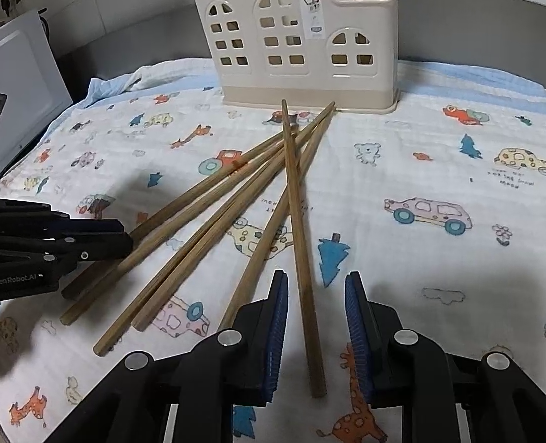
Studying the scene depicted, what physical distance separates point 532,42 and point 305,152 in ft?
1.059

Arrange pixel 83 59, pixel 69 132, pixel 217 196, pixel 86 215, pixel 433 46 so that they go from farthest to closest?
pixel 83 59
pixel 69 132
pixel 433 46
pixel 86 215
pixel 217 196

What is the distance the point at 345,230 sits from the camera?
17.9 cm

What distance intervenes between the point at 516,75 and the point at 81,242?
18.78 inches

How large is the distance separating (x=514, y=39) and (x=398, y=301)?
13.74 inches

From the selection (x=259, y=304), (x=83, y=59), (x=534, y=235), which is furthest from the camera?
(x=83, y=59)

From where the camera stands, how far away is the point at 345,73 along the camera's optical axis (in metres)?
0.244

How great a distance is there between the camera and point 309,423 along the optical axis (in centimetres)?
11.3

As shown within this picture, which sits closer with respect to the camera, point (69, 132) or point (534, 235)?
point (534, 235)

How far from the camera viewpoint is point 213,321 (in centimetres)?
15.7

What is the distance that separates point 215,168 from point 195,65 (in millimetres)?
251

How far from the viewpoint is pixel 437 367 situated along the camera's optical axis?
0.211 ft

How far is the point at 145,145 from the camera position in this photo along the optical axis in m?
0.308

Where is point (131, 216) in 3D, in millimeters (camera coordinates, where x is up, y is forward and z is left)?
(3, 232, 116)

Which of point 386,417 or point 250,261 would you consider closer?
point 386,417

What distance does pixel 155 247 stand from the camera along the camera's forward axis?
0.203 m

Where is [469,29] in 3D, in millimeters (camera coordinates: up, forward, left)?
(226, 252, -223)

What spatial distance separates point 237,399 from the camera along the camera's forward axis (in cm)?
6.7

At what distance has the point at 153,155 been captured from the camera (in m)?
0.288

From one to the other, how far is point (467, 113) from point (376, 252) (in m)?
0.186

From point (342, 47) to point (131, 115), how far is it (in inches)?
11.90

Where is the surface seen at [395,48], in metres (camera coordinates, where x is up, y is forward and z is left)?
(0.151, 0.221, -0.103)
